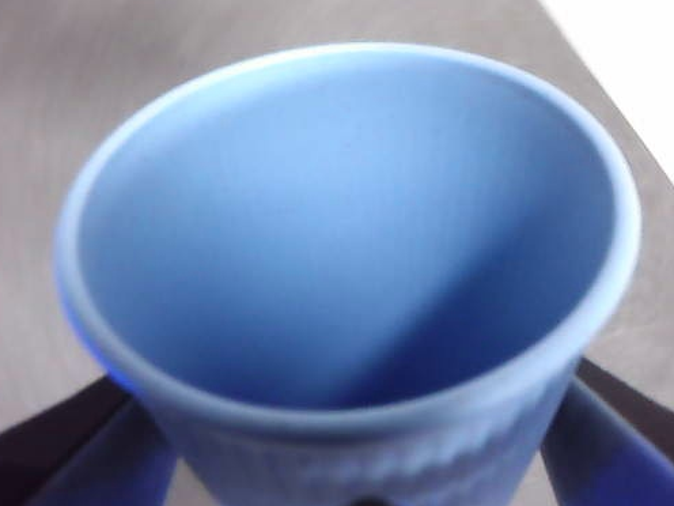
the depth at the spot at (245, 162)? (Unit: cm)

12.0

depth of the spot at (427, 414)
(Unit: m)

0.065

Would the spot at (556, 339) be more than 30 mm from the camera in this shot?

Yes.

